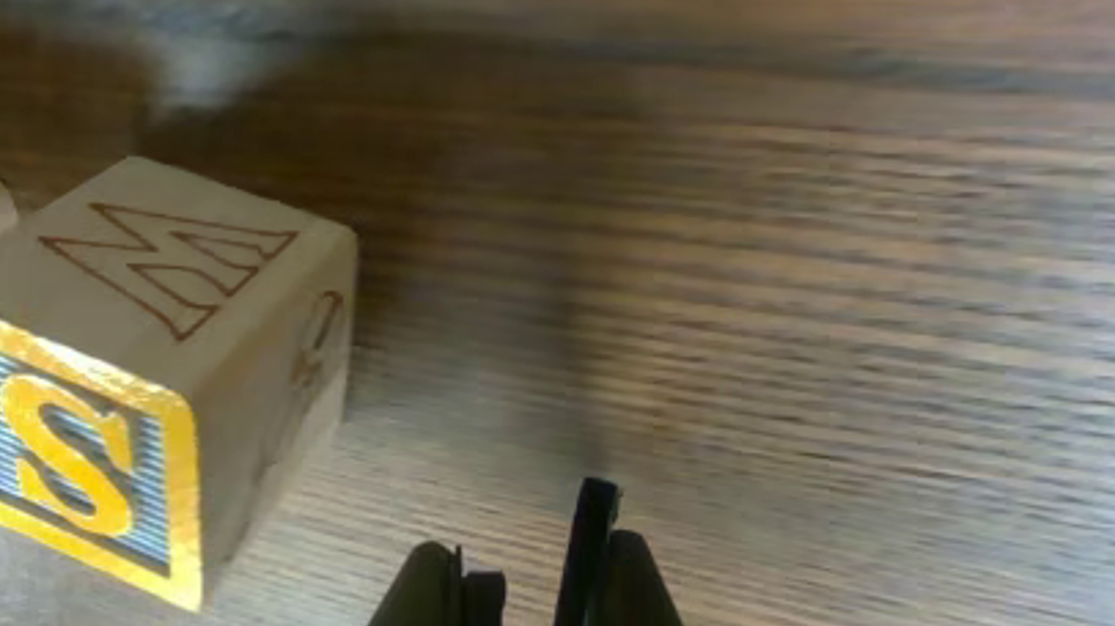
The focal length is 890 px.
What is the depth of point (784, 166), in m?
0.076
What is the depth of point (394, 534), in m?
0.118
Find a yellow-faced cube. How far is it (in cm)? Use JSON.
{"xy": [133, 328], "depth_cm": 7.7}
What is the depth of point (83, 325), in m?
0.077
